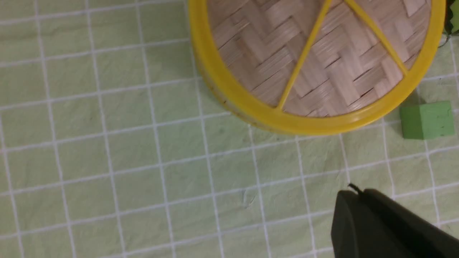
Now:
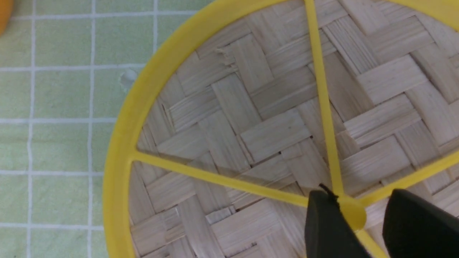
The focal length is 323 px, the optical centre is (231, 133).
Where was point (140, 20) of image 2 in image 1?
out of view
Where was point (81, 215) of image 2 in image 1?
[140, 78]
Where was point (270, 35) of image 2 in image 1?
out of view
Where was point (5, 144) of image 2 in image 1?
[67, 33]
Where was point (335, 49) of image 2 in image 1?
out of view
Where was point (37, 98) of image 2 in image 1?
out of view
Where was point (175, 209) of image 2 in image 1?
[238, 15]
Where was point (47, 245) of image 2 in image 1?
[117, 104]
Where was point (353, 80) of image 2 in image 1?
out of view
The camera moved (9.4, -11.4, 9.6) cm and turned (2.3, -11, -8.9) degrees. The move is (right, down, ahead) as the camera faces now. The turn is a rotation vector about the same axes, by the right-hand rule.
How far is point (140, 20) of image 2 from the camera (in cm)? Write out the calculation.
Match in image 1: out of view, so can't triangulate
Estimated depth ≈ 24.7 cm
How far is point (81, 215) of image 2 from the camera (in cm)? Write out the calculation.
Match in image 1: (140, 78)
Lens distortion: small
Without the rotation = (140, 78) rotated by (-2.3, 11, 8.9) degrees = (213, 85)
Disparity in x = 213 − 81 = 132 px
Pixels from centre = 213 − 231 = -18 px
Depth = (focal length × move right − pixels from centre × move ahead) / disparity = (323 × 9.4 − (-18) × 9.6) / 132 = (3036.2 − (-172.8)) / 132 = 3209 / 132 = 24.3 cm
